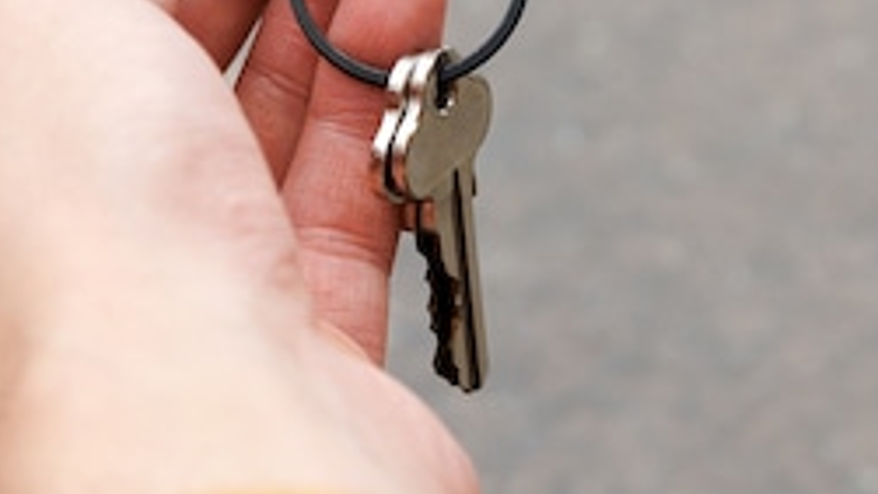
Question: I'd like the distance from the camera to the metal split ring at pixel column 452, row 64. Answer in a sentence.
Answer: The depth is 18.0 inches.

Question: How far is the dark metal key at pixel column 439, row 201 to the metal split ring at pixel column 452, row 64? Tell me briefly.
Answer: Best guess: 0.7 inches.

